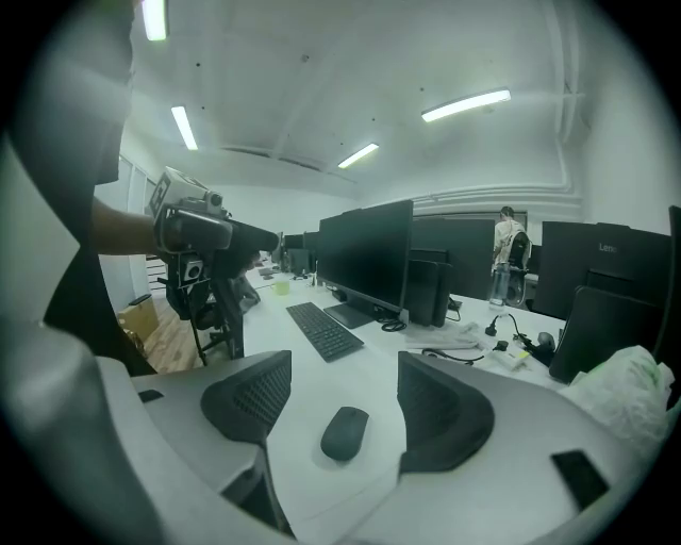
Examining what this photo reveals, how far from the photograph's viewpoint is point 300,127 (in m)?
2.556

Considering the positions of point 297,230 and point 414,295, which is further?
point 297,230

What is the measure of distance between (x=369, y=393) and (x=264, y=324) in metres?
0.477

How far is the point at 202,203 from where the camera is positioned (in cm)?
17.0

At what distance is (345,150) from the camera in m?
3.399

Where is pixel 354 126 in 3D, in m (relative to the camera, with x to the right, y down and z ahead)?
(0.253, -2.950, 2.550)

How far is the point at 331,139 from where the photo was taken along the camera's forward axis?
9.882ft

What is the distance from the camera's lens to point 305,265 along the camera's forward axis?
4.973 ft

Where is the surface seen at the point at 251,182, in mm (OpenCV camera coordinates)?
(-2193, -2203, 3294)

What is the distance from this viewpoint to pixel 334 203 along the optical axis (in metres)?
4.473

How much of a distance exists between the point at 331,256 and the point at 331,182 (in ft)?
14.636

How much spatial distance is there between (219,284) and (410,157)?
4259 millimetres

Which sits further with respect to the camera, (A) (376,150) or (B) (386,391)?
(A) (376,150)

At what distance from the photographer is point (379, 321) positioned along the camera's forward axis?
2.068 ft

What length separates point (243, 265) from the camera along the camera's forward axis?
0.210 meters

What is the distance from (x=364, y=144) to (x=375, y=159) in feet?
2.120

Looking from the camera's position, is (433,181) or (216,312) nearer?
(216,312)
